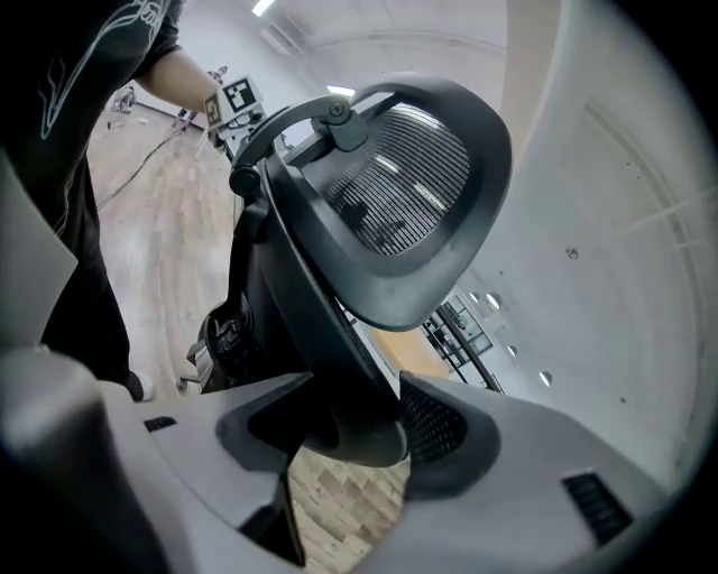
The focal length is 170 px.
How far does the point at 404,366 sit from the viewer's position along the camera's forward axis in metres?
0.77
